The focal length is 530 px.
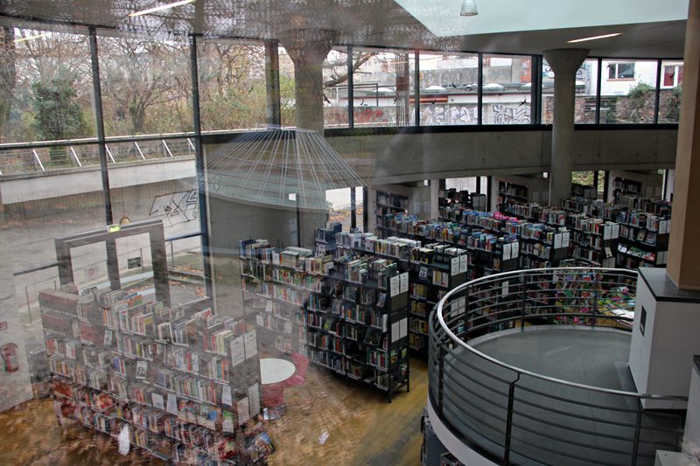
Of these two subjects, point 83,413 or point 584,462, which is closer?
point 584,462

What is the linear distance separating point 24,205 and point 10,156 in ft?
2.18

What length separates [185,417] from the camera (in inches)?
196

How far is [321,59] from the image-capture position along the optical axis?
9.57 m

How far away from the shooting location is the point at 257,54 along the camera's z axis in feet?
30.7

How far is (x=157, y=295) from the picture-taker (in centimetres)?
812

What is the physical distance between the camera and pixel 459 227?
327 inches

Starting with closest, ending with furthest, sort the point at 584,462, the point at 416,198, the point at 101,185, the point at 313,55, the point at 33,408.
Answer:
the point at 584,462, the point at 33,408, the point at 101,185, the point at 313,55, the point at 416,198

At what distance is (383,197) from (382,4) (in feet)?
13.3

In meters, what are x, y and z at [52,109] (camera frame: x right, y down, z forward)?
(-4.03, -1.67, 7.25)

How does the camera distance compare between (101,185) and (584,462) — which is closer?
(584,462)

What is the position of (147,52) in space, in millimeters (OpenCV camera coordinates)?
(-3158, -2810, 8328)

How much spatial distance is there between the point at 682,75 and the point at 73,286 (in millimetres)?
6412

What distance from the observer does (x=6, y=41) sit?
6.86 metres

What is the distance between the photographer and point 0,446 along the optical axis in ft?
19.1

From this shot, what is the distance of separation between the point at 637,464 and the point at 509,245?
4869mm

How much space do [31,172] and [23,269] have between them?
128 centimetres

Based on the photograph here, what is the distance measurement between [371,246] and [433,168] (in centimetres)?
468

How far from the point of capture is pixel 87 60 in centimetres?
751

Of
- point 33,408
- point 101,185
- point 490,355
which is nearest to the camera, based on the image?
point 490,355

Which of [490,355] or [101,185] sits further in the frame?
[101,185]

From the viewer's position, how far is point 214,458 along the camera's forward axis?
4914 mm

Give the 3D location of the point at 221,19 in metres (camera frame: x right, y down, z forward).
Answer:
(-2.02, -3.37, 8.42)
